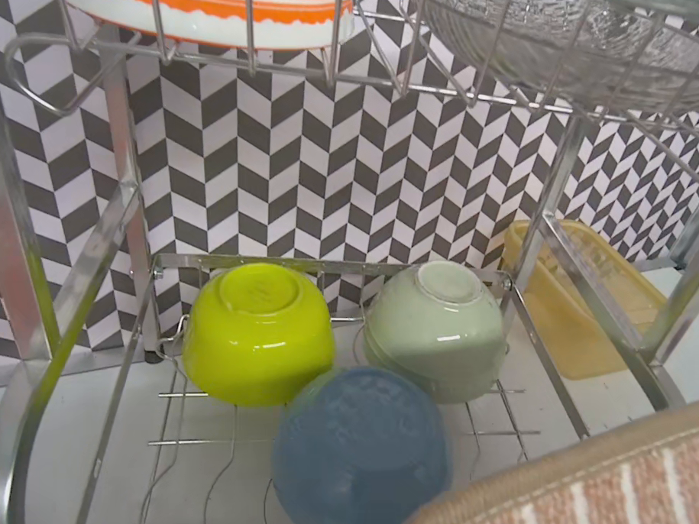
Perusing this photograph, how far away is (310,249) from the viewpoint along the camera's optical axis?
47.7cm

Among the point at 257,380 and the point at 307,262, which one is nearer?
the point at 257,380

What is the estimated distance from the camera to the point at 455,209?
0.53 metres

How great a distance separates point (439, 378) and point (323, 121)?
209mm

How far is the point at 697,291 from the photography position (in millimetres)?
271

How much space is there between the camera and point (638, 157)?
0.61 meters

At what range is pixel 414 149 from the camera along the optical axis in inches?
18.42

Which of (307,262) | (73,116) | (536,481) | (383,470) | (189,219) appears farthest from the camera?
(307,262)

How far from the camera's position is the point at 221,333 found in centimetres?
35.5

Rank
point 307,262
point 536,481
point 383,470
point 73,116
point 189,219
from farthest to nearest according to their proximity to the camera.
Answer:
point 307,262
point 189,219
point 73,116
point 383,470
point 536,481

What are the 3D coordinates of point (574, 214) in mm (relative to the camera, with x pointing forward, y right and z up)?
(613, 267, 52)

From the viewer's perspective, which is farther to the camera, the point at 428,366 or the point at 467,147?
the point at 467,147

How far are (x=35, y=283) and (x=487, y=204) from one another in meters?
0.45

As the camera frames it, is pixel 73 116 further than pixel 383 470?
Yes

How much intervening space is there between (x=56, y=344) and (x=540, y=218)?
36.2 cm

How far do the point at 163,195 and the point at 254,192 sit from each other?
7.2 centimetres

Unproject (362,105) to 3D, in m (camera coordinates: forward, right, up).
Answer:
(0.420, 0.012, 0.119)

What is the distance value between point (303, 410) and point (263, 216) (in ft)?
0.61

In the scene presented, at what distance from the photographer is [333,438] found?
0.957ft

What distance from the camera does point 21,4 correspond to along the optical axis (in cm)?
30.0

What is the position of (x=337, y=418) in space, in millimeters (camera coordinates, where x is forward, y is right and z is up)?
(296, -7, -86)

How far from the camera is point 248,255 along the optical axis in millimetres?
452

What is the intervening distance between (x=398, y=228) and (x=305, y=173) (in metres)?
0.12
